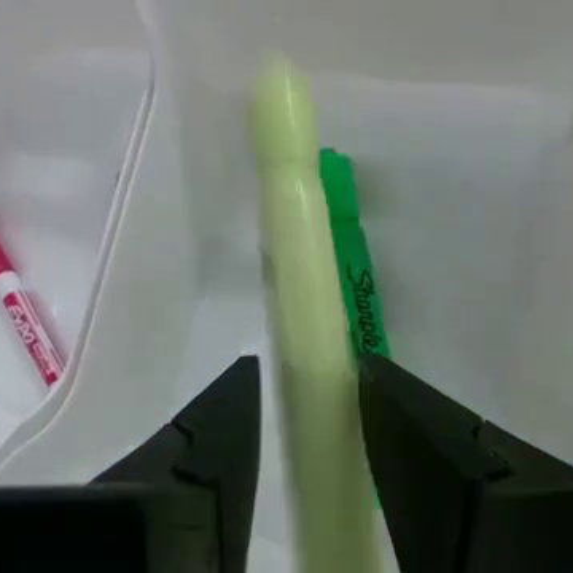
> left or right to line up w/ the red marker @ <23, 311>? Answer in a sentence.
Relative to the end effector, the red marker @ <23, 311> falls on the left.
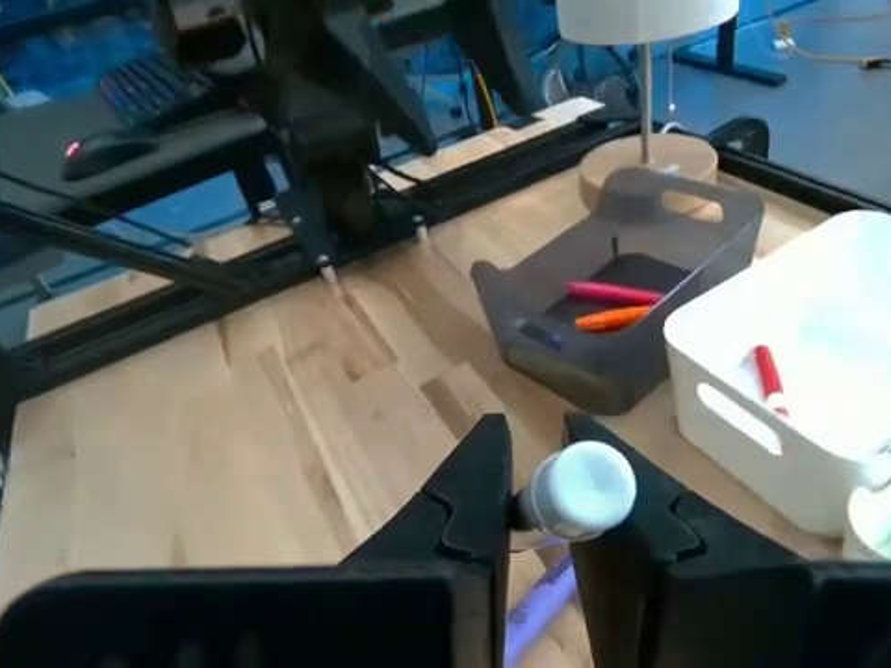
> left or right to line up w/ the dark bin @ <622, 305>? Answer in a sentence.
Relative to the end effector, the dark bin @ <622, 305> falls on the right.
